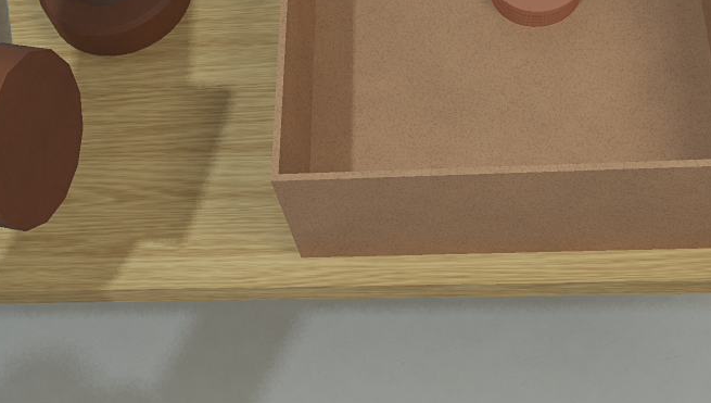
Query: Compute the depth of the surface at [585, 114] in camera coordinates. Measure in inches.
Result: 26.3 inches
Query: Answer this for the image: the surface at [395, 143] closer to the camera than the surface at [659, 216]? (yes/no)
Result: No
Query: Work out how far the surface at [398, 114] is from the camera's viewpoint. Measure in inches.
Result: 26.9 inches
Query: Please estimate how far the surface at [67, 82] lies from the surface at [395, 143]. Measure in inches.
Result: 10.4 inches
Query: Which has the lower depth value, the surface at [599, 228] or the surface at [67, 82]?
Result: The surface at [67, 82]
Query: What is the distance between the camera and the surface at [20, 271] (inches)?
Result: 26.0 inches
Query: Estimate, in the real 3D scene, the distance from the surface at [398, 114] to the surface at [599, 228]. Measure in inches.
Result: 6.8 inches
